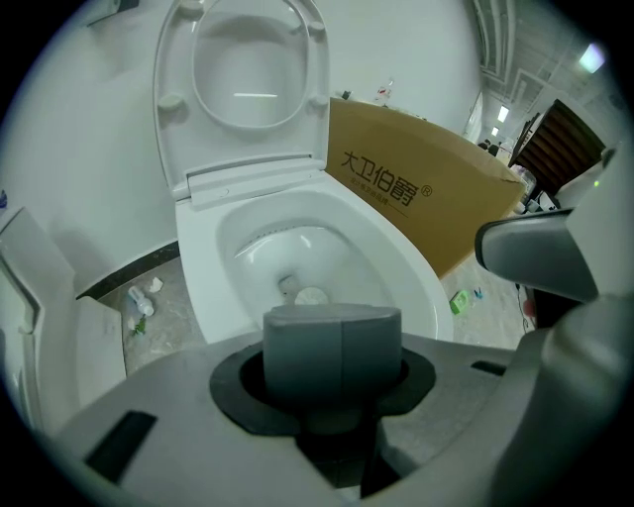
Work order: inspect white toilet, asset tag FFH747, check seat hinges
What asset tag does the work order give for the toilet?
FFH747
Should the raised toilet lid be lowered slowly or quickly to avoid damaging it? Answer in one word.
Slowly
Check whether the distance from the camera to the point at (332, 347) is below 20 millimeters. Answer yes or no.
No.
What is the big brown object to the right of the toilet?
A cardboard box
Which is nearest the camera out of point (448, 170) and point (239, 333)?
Point (239, 333).
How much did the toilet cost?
The photo can't show what the toilet cost.
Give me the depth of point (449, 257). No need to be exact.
403 millimeters.
